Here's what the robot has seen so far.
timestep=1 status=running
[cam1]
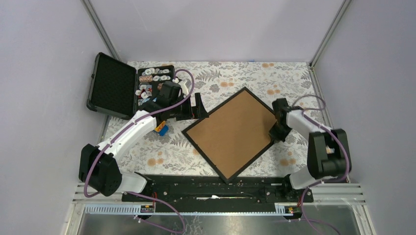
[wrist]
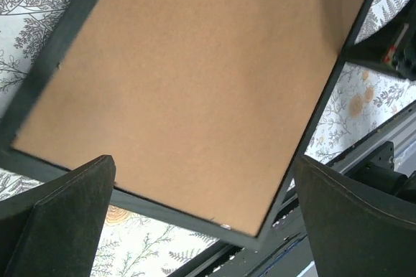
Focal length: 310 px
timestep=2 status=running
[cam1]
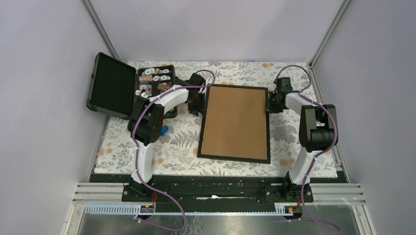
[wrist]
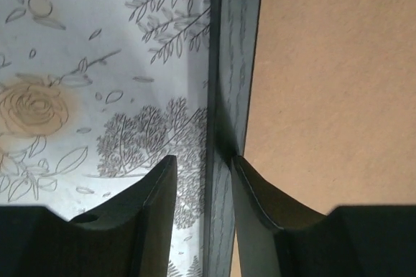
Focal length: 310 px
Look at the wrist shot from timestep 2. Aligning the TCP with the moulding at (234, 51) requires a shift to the right.
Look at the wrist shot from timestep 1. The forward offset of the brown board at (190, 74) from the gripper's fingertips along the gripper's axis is 0.16 metres.
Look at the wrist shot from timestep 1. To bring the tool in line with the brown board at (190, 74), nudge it left.
